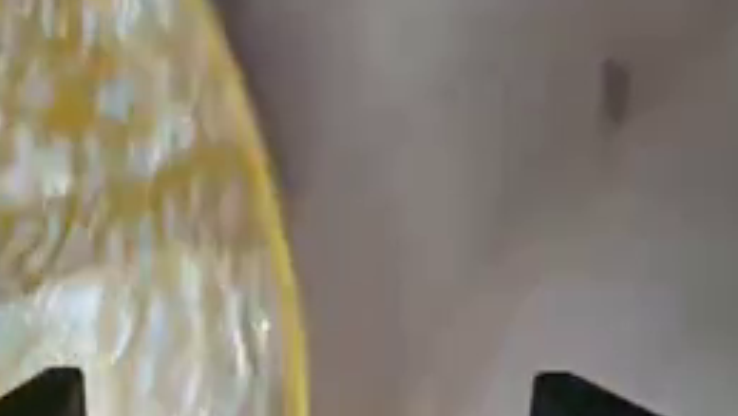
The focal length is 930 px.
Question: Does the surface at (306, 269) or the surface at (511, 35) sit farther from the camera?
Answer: The surface at (306, 269).

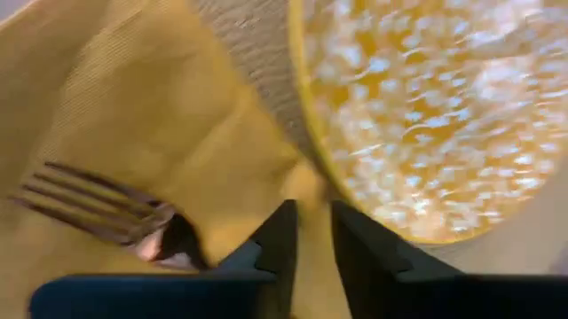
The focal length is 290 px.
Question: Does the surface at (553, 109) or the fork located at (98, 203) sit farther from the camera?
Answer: The surface at (553, 109).

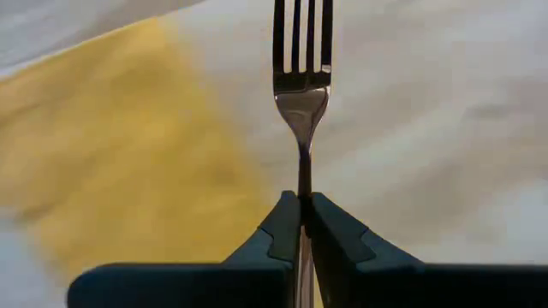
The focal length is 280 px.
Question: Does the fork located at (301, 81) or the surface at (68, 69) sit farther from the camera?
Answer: The surface at (68, 69).

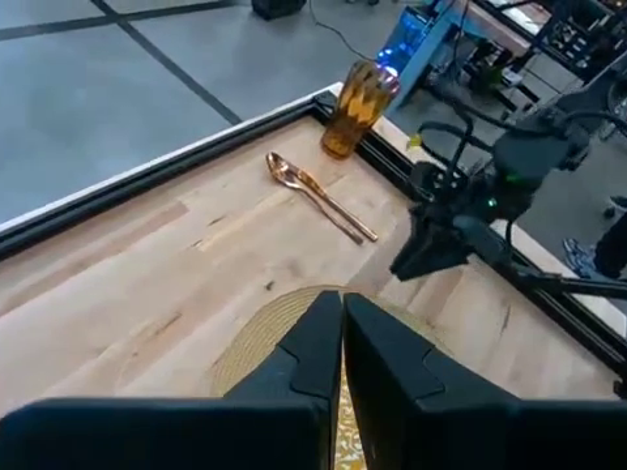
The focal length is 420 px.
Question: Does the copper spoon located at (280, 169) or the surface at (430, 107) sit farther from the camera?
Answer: The surface at (430, 107).

